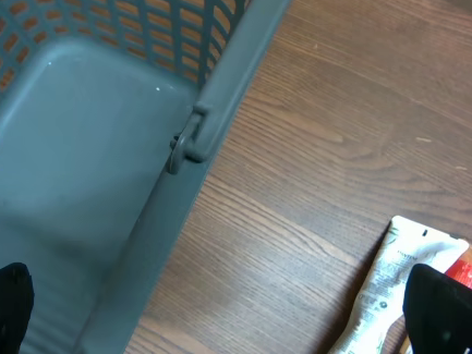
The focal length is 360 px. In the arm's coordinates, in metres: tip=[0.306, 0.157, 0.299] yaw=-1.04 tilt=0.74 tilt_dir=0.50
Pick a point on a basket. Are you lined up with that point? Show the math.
Basket: pixel (58, 71)
Where the gripper would land, going straight down: (205, 269)
Gap right in the image ≈ -0.180 m
Gap up in the image ≈ 0.224 m
Image right, in the arm's axes = (cos(yaw), sin(yaw)) = (cos(-1.04), sin(-1.04)) = (0.506, -0.862)
Image up, in the arm's axes = (-sin(yaw), cos(yaw)) = (0.862, 0.506)
Move = gap right * image right + gap up * image up = -0.180 * (0.506, -0.862) + 0.224 * (0.862, 0.506) = (0.102, 0.269) m
Goal = tip + move = (0.306, 0.157) + (0.102, 0.269) = (0.408, 0.426) m
Distance to move = sqrt(0.102^2 + 0.269^2) = 0.288 m
Lined up (within 0.02 m)? 0.288 >= 0.02, so no
